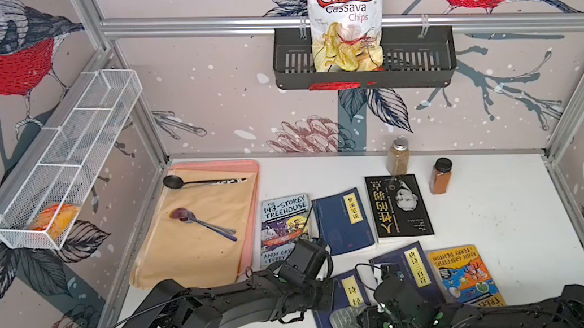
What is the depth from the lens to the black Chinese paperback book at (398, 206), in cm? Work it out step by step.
Actual span ≈ 14.5 cm
Opposite edges: (372, 212), (424, 201)
Span in pixels = √((424 - 372)² + (212 - 201)²) = 53 px
Focal length ≈ 410 px
Distance from the camera = focal length × actual span / span in pixels = 410 × 14.5 / 53 = 112.2 cm
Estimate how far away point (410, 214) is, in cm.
109.1
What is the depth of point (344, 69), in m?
0.881
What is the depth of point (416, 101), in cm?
117.2
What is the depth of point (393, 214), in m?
1.069
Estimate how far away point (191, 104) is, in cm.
111.5
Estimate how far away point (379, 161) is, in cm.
120.5
